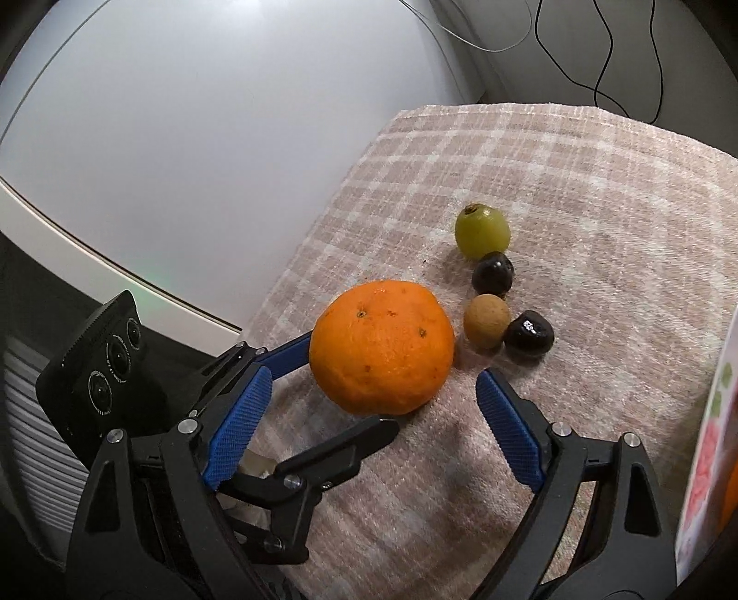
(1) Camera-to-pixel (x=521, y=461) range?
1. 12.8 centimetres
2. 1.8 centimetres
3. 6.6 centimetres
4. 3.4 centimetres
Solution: 3.
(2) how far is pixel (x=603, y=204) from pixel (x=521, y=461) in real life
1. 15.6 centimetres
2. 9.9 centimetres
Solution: 1.
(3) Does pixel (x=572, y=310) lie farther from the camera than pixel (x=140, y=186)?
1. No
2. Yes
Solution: 1.
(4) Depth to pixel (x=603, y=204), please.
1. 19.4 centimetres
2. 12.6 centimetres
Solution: 2.
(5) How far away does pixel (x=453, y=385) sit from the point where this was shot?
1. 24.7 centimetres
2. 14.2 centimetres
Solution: 2.
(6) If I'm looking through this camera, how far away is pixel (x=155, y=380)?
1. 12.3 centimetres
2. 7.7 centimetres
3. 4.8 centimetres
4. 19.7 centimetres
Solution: 1.
